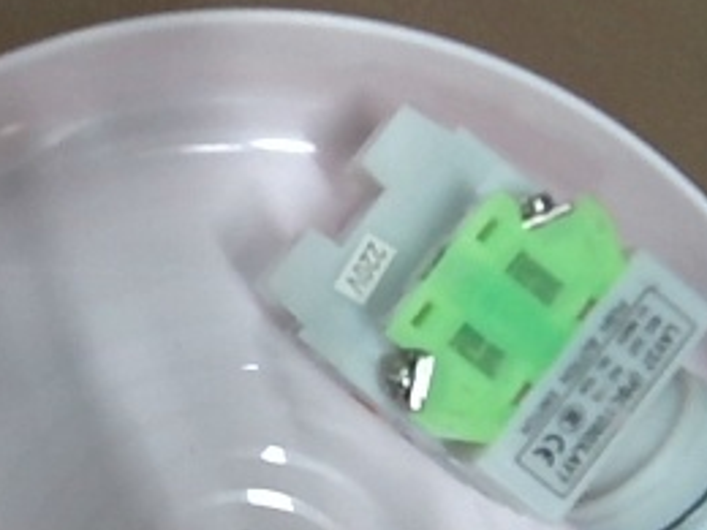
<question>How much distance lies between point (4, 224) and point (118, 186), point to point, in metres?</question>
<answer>The vector from point (4, 224) to point (118, 186) has a length of 0.017 m.</answer>
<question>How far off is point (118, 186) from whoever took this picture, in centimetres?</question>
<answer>Point (118, 186) appears at a camera distance of 15.2 cm.</answer>
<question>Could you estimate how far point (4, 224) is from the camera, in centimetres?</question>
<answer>The distance between the lens and point (4, 224) is 14.7 cm.</answer>
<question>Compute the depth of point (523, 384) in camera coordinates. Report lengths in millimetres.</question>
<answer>In camera coordinates, point (523, 384) has a depth of 141 mm.</answer>
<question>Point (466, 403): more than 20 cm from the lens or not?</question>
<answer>No.</answer>
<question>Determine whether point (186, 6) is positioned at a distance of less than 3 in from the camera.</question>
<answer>No.</answer>
